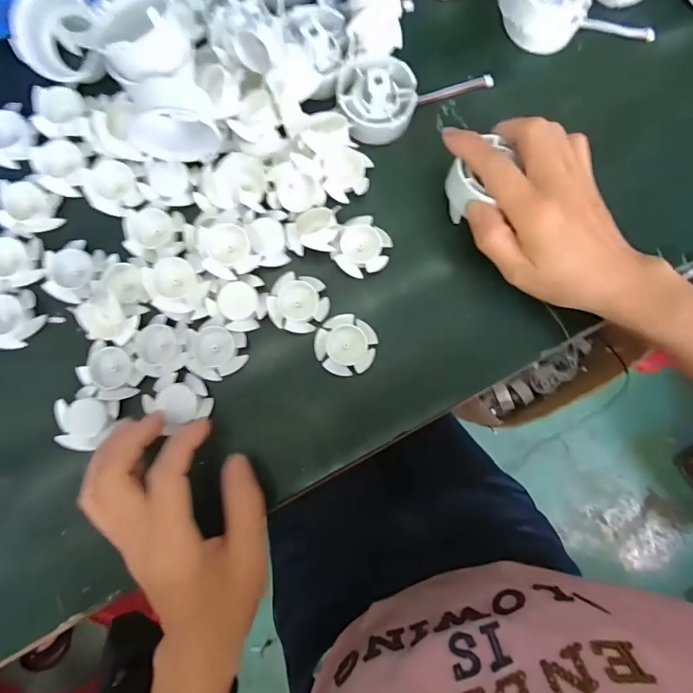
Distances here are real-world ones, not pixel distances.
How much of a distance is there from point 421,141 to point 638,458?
43.16 inches

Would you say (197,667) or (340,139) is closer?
(197,667)

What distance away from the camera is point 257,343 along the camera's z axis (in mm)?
319

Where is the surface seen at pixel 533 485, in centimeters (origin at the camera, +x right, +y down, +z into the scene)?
(44.6, 33.1, 108.4)

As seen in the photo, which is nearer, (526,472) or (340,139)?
(340,139)

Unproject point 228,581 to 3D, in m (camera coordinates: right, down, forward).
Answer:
(-0.064, 0.127, 0.245)

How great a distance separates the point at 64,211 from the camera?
31.8cm

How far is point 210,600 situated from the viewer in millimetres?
242

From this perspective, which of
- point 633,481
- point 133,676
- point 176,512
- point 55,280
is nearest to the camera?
point 176,512

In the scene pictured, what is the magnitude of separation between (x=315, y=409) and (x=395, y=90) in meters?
0.235

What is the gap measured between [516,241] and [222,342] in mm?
206

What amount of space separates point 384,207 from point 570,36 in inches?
7.38

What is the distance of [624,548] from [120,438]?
118.6 cm

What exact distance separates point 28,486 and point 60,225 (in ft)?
0.597

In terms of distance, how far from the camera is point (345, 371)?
0.316 meters

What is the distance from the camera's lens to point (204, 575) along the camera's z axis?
0.239 meters

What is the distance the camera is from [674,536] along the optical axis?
3.462 ft

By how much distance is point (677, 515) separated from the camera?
106.2cm

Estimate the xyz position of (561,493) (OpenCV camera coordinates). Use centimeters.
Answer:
(51.2, 34.9, 107.9)

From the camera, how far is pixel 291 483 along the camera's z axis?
1.024 ft

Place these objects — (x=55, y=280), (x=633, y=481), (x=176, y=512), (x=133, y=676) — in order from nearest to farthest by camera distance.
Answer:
(x=176, y=512) → (x=133, y=676) → (x=55, y=280) → (x=633, y=481)

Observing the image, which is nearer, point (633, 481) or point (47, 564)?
point (47, 564)

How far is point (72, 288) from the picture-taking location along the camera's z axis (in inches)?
12.15
